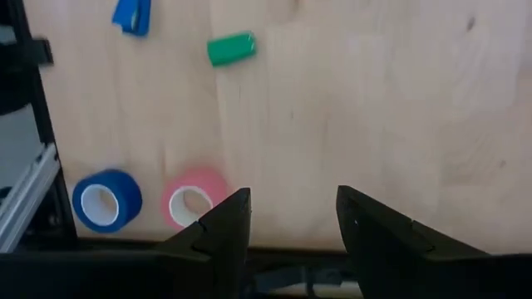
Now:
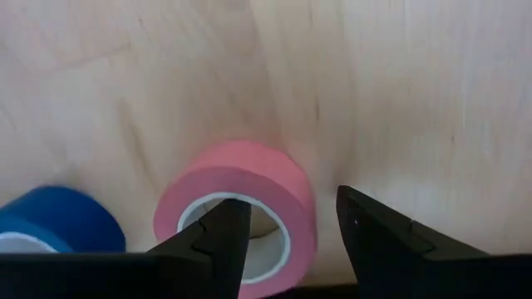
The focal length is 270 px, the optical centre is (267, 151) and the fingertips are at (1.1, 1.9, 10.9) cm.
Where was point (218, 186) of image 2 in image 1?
[194, 182]
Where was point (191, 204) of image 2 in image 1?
[177, 190]
